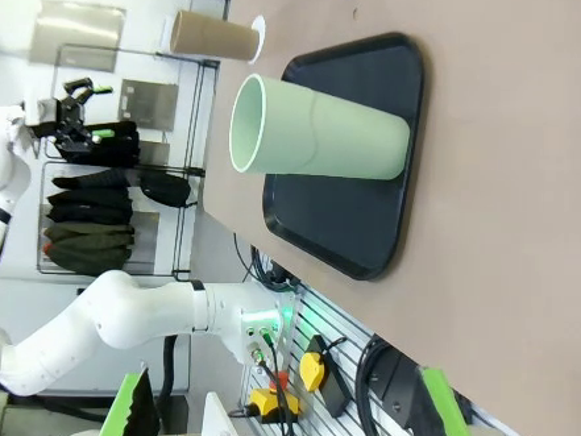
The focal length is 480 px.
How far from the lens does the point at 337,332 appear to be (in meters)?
0.822

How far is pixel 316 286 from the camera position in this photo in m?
0.604

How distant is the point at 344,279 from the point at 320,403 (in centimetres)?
40.1

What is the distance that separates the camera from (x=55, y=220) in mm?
3732

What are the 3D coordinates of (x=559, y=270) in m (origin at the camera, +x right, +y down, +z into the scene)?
(0.188, 0.034, 0.297)

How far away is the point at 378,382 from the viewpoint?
0.681 metres

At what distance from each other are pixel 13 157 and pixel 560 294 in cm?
94.1

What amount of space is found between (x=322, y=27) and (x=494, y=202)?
1.320 feet

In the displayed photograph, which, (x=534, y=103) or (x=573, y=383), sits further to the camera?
(x=534, y=103)

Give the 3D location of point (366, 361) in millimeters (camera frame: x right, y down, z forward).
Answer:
(118, 217, 701)

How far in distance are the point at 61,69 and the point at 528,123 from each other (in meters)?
4.211

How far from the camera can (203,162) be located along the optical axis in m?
4.334

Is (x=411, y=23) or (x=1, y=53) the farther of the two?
(x=1, y=53)

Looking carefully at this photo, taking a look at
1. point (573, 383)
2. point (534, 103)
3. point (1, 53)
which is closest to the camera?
point (573, 383)

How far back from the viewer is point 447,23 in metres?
0.413

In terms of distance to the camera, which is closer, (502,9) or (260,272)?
(502,9)

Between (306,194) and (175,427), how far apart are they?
13.692 ft

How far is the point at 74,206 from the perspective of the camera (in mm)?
3723

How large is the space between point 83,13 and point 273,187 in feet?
12.690

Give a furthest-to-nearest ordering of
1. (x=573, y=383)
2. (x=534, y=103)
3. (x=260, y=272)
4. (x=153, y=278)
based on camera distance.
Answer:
(x=153, y=278) > (x=260, y=272) > (x=534, y=103) > (x=573, y=383)

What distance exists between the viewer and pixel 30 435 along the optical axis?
4291mm

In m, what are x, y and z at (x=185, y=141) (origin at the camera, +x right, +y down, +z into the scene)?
(-0.953, -0.702, 4.253)

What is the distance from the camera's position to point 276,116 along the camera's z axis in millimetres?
381
